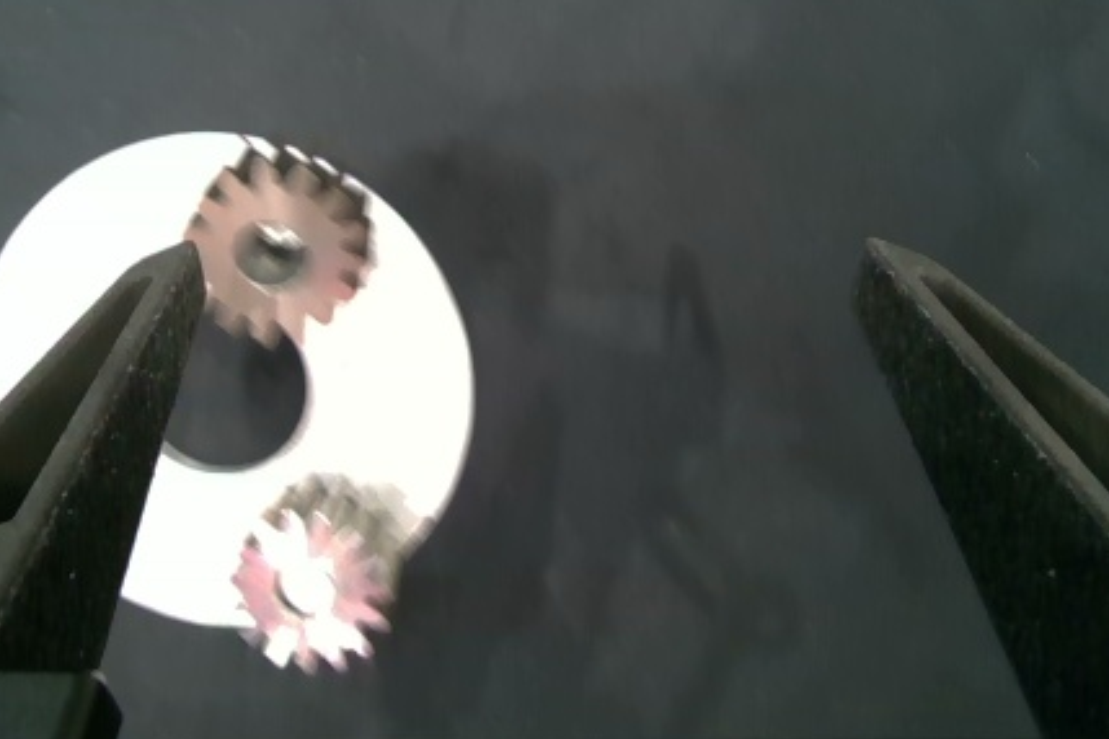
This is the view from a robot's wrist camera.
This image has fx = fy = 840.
- grip width for the small silvery spur gear at pixel (280, 226): 1.5 inches
- depth reading for the small silvery spur gear at pixel (280, 226): 7.3 inches
